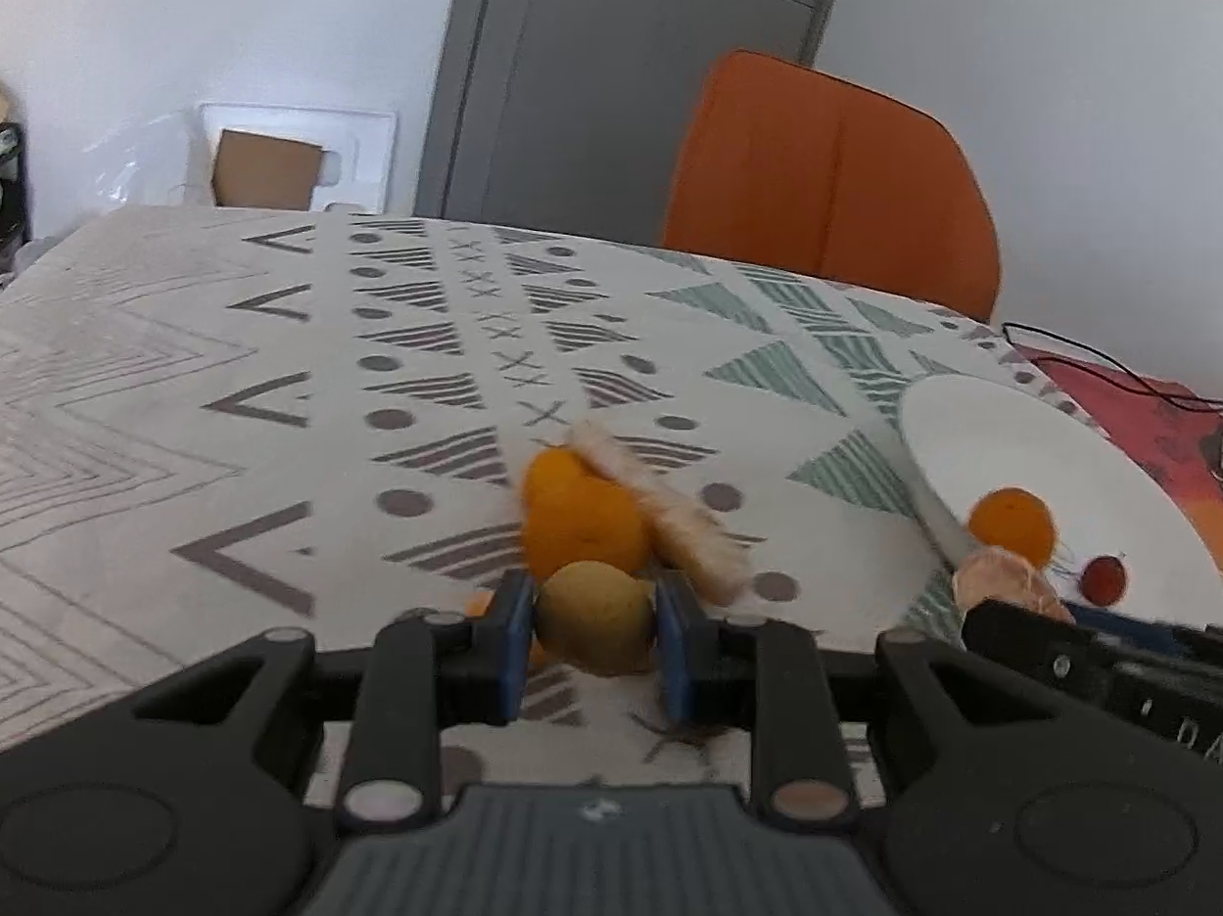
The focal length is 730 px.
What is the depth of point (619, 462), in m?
0.248
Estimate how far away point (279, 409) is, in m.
0.260
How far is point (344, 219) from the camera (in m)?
0.430
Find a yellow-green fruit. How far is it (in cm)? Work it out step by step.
Position in the image: (592, 617)
Endpoints: (594, 562), (594, 674)
Apparent span = 674 - 562 = 112 px
Real span ~ 2.2 cm
Distance from the camera = focal length * real span / apparent span = 730 * 2.2 / 112 = 14.3 cm
